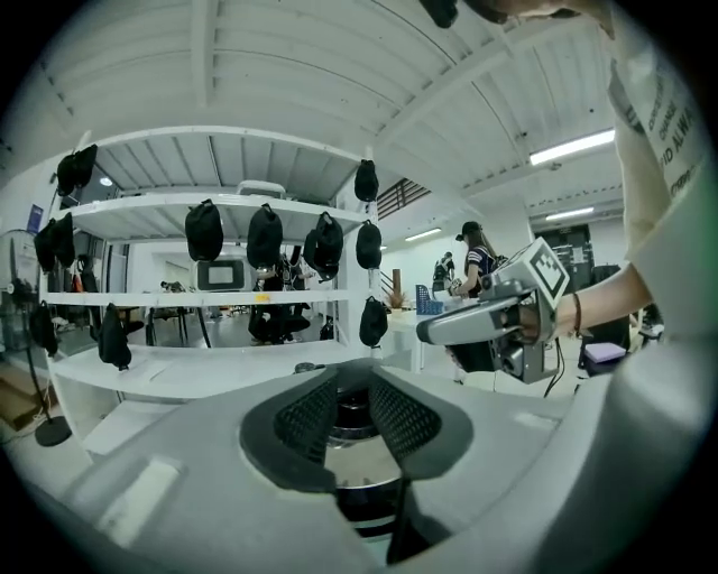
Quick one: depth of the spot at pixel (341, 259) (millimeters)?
1388 mm.

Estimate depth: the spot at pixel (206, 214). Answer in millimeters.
479 mm.

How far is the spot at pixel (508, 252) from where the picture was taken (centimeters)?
295.9 cm.

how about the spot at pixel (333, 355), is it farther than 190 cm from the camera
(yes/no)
No.

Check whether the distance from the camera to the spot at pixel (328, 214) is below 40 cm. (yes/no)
No.

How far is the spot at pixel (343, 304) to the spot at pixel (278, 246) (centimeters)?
81.7 cm.

